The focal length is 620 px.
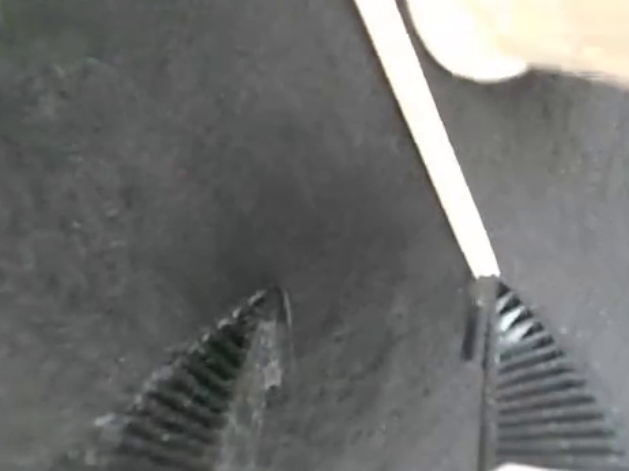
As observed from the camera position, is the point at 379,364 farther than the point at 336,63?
Yes

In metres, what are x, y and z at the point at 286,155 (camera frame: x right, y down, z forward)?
(-0.005, -0.014, 0.110)

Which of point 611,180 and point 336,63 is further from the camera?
point 611,180

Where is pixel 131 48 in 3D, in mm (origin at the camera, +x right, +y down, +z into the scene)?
(-27, -28, 93)

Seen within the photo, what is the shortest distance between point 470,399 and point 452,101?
7.9 centimetres

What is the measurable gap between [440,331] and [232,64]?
78 millimetres

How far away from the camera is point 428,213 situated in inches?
5.03

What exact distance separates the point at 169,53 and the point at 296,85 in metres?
0.022

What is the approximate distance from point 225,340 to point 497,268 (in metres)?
0.068

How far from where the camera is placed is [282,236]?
0.381 ft

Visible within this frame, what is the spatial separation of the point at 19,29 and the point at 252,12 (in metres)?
0.033

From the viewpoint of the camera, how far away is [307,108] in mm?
108

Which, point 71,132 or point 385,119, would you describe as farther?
point 385,119

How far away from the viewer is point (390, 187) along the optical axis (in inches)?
4.76

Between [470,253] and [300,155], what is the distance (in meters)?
0.049

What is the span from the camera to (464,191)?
130mm

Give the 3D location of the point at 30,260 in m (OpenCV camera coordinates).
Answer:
(-0.045, 0.004, 0.100)

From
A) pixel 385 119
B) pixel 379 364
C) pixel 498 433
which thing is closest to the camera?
pixel 498 433

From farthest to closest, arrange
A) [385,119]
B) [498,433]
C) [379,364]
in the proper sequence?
[379,364]
[385,119]
[498,433]

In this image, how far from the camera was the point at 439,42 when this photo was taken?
112 millimetres

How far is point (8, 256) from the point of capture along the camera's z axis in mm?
98

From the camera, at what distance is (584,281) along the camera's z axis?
15.6cm

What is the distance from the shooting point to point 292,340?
0.127 metres
